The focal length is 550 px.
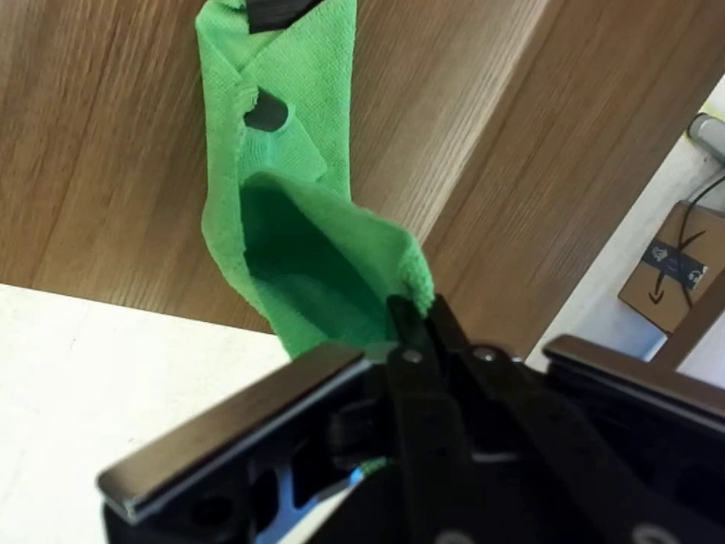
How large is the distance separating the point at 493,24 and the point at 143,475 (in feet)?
1.095

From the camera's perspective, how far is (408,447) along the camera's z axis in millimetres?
90

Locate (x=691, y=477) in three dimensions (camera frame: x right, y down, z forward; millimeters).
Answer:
(64, 40, 113)

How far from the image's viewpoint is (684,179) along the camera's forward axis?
1444 millimetres

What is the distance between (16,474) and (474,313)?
1.270 m

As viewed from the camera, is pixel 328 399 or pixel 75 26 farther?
pixel 75 26

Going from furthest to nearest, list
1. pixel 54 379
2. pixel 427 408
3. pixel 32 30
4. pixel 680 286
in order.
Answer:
pixel 680 286, pixel 54 379, pixel 32 30, pixel 427 408

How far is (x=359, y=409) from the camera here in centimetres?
11.8

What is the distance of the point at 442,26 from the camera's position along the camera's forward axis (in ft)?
1.084

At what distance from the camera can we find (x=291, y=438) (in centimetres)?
10.5

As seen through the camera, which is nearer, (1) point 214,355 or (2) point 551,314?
(2) point 551,314

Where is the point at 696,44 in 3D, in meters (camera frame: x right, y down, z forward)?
(0.228, -0.155, 0.393)

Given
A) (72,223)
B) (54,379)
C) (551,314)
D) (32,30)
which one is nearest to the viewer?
(32,30)

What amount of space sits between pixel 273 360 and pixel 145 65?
1169 mm

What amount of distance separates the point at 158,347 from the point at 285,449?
122.9 cm

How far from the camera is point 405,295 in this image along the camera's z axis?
0.168 metres

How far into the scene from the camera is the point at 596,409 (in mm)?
123

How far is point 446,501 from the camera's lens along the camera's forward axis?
78mm

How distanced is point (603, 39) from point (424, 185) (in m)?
0.147

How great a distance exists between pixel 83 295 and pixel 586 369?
1.041ft

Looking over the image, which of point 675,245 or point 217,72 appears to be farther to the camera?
point 675,245

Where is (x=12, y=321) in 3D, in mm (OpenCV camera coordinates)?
(-698, 99, 1067)

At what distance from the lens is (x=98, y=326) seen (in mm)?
1149
